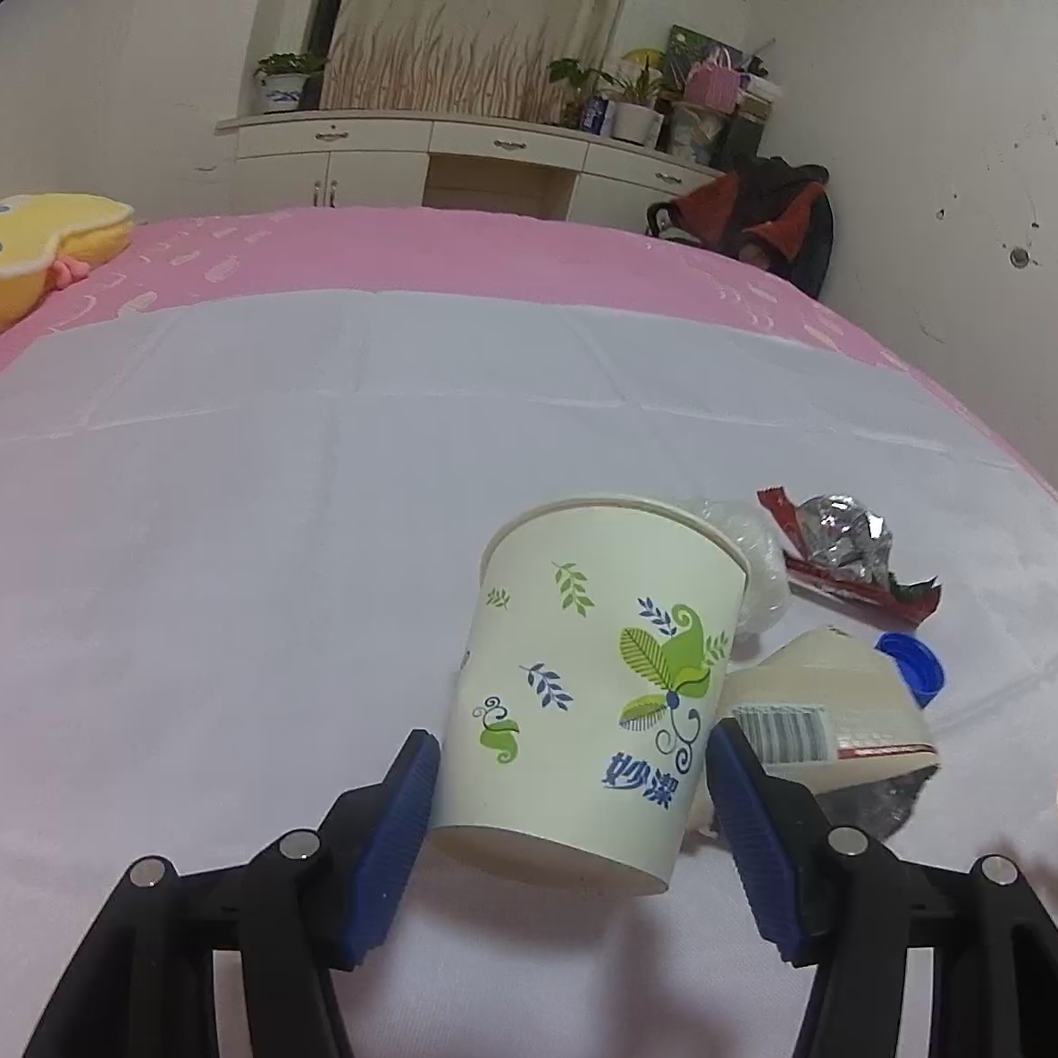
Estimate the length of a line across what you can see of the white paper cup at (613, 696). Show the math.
True span ≈ 5.6 cm
Edge pixels: (462, 664), (712, 717)
Span in the image = √((712 - 462)² + (717 - 664)²) = 256 px
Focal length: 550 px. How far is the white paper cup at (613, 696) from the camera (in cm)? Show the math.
Distance = focal length · true span / span in the image = 550 · 5.6 / 256 = 12.0 cm
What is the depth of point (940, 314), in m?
1.26
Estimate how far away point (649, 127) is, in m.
1.76
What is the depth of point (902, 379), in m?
0.70
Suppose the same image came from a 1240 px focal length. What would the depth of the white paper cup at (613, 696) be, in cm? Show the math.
Distance = focal length · true span / span in the image = 1240 · 5.6 / 256 = 27.1 cm
